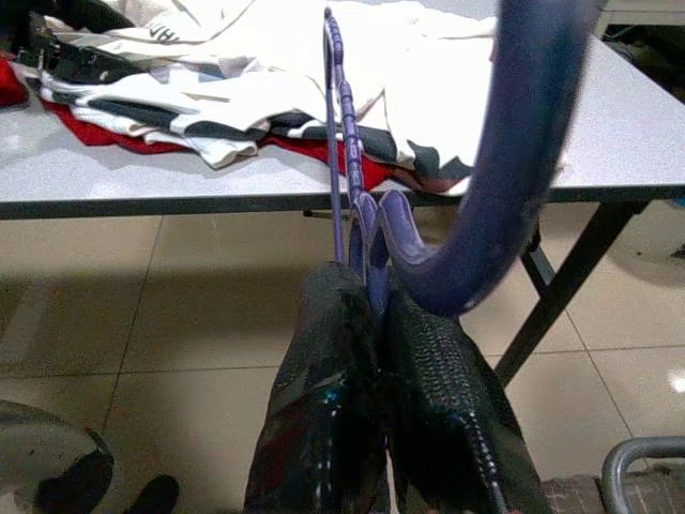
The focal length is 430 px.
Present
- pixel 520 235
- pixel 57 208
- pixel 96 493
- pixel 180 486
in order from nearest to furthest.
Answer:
1. pixel 520 235
2. pixel 57 208
3. pixel 96 493
4. pixel 180 486

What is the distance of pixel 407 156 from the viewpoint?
0.310 m

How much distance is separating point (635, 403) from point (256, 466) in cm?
113.9

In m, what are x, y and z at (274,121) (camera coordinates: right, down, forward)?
(-0.052, -0.103, 0.343)

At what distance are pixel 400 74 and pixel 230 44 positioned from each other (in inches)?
5.85

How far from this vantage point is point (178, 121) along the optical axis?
0.323 meters

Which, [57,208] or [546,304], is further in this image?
[546,304]

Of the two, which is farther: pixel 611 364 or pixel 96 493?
pixel 611 364

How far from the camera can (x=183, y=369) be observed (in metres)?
0.979

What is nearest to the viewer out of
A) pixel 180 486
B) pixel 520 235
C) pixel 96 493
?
pixel 520 235

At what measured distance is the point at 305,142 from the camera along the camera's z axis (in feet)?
1.147

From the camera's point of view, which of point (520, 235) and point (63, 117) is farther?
point (63, 117)

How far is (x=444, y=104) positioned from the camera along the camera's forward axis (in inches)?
13.14

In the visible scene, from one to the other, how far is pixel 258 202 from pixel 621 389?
1.001 m

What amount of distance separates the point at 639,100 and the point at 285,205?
38.3 centimetres

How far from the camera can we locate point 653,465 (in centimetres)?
47.9

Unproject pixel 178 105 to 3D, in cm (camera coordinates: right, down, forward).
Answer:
(-12.0, -11.0, 32.3)

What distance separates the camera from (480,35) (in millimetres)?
459

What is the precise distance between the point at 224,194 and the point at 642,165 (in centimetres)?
34.9

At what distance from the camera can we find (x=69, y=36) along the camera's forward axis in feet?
1.113

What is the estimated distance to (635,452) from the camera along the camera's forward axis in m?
0.468

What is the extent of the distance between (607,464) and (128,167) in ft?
1.773

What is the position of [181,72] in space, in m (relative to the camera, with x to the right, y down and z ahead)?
(-0.128, -0.146, 0.350)
